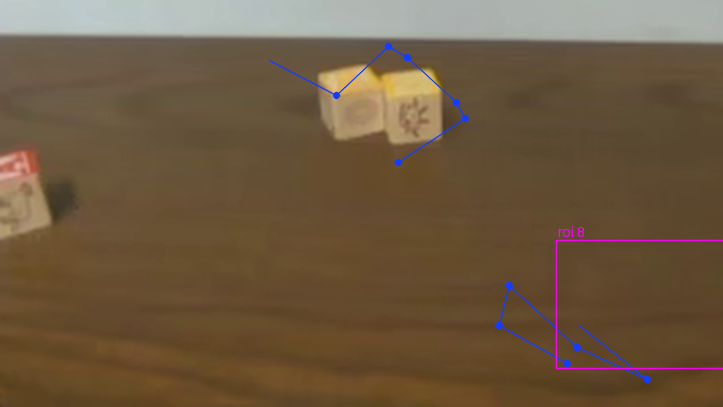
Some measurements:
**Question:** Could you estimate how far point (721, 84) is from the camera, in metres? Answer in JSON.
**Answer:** {"estimate_m": 0.528}

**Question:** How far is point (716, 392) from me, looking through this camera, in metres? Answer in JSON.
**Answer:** {"estimate_m": 0.323}

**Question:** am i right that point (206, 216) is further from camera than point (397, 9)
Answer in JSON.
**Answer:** {"estimate": false}

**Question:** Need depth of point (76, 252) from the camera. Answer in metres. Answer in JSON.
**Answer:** {"estimate_m": 0.426}

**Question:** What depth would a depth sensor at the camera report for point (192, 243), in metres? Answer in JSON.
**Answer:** {"estimate_m": 0.425}

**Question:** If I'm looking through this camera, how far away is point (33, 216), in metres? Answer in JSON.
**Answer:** {"estimate_m": 0.442}

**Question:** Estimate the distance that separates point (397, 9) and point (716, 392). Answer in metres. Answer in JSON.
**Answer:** {"estimate_m": 0.354}

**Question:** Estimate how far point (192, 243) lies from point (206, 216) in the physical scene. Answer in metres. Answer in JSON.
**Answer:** {"estimate_m": 0.023}

